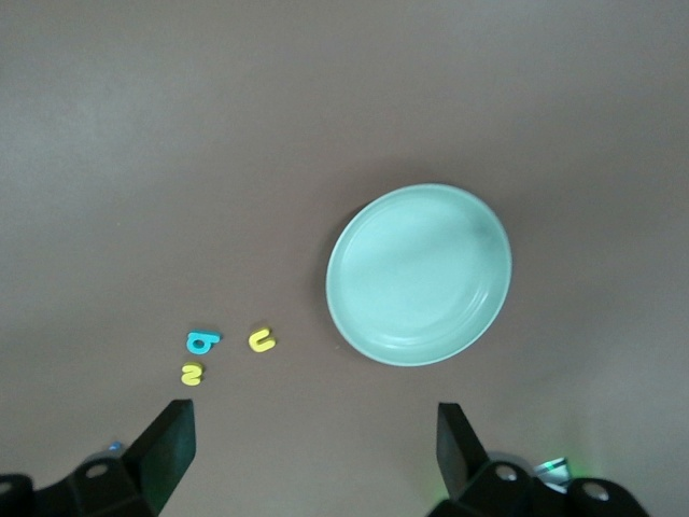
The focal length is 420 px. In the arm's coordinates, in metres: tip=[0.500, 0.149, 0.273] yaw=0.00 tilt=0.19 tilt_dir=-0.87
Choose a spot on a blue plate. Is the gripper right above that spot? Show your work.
Blue plate: pixel (420, 268)
Where the gripper would land: (300, 249)
Offset right in the image ≈ 0.128 m
Offset up in the image ≈ -0.025 m
Image right, in the arm's axes = (cos(yaw), sin(yaw)) = (cos(0.00), sin(0.00)) = (1.000, 0.000)
Image up, in the arm's axes = (-sin(yaw), cos(yaw)) = (0.000, 1.000)
Move = offset right × image right + offset up × image up = 0.128 × (1.000, 0.000) + (-0.025) × (0.000, 1.000) = (0.128, -0.025) m
New position = tip + move = (0.500, 0.149) + (0.128, -0.025) = (0.628, 0.124) m
Length of the move = √(0.128² + (-0.025)²) = 0.130 m
Lined up (within 0.02 m)? 0.130 ≥ 0.02, so no
